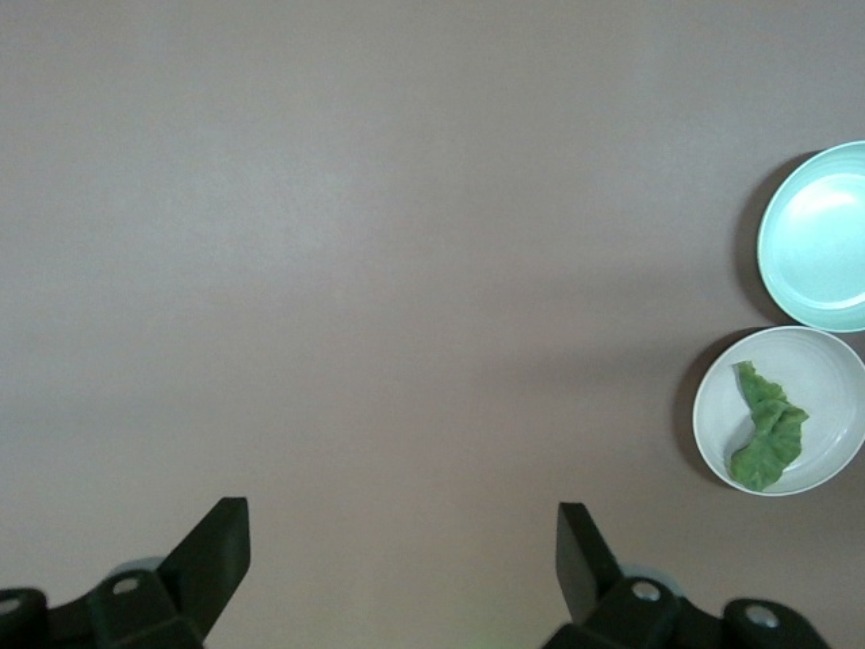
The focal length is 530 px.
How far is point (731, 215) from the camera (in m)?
0.566
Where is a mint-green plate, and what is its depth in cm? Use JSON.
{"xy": [812, 229], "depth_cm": 56.0}
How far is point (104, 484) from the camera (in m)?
0.637
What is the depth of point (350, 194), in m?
0.571
